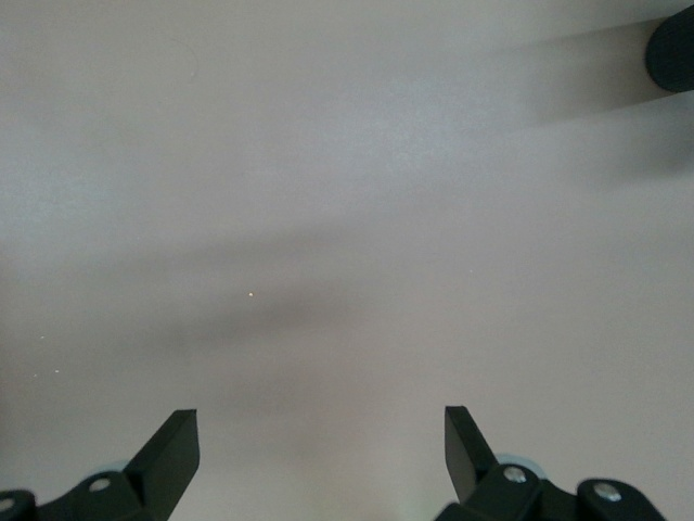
Does the gap between the lens and the spot at pixel [219, 300] exceed 50 inches?
(A) Yes
(B) No
=> (B)
how far the spot at pixel [376, 493] from the spot at pixel [183, 282]
(A) 17.3 inches
(B) 28.7 inches
=> (A)
Give the 3D distance separating the spot at pixel [498, 242] and the spot at pixel [67, 471].
(A) 29.0 inches
(B) 13.9 inches
(C) 9.6 inches
(D) 20.1 inches
=> (A)
Estimate the distance from the camera to the spot at pixel [67, 471].
(A) 246.1 inches
(B) 25.4 inches
(C) 115.5 inches
(D) 54.2 inches
=> (B)
How far off is the spot at pixel [183, 282] from whoever took this picture?
(A) 9.6 inches
(B) 14.9 inches
(C) 23.3 inches
=> (C)
The spot at pixel [151, 283] to the spot at pixel [259, 341], how far?
(A) 6.8 inches
(B) 2.5 inches
(C) 4.1 inches
=> (A)
How far back from the lens is the spot at pixel [259, 341]?
(A) 23.9 inches
(B) 11.3 inches
(C) 16.4 inches
(D) 7.8 inches
=> (A)
